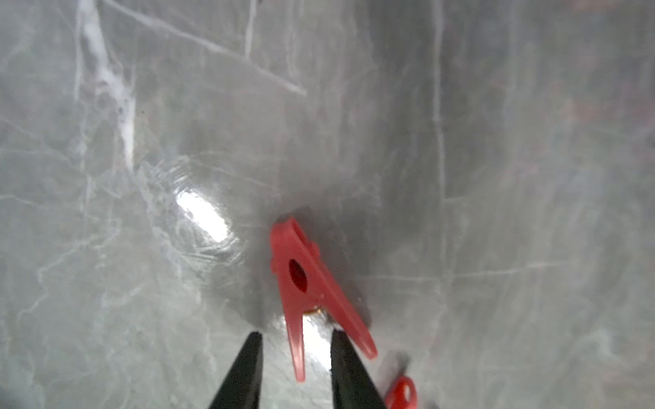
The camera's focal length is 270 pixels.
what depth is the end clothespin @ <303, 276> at Somewhere near 3.7 inches.
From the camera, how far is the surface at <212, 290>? Its depth is about 3.8 inches.
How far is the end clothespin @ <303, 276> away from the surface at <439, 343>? It comes to 2.4 inches.
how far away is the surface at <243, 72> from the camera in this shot About 3.1 inches.
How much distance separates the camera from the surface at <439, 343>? Around 4.4 inches.
